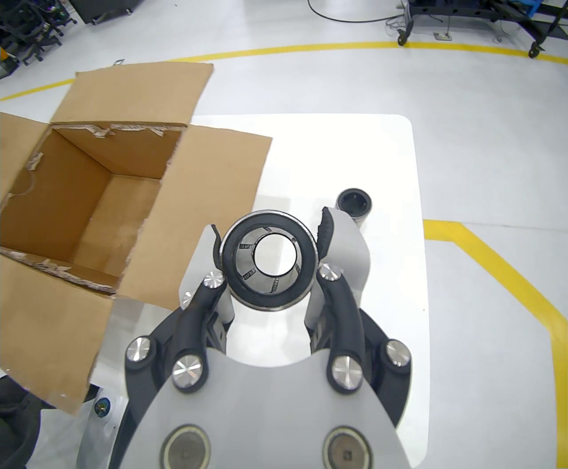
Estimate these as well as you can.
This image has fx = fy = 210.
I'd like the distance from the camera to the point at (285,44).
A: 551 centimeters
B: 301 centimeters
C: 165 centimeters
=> C: 165 centimeters
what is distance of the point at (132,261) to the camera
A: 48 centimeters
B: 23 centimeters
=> B: 23 centimeters
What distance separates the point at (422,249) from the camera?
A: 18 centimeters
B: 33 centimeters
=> B: 33 centimeters
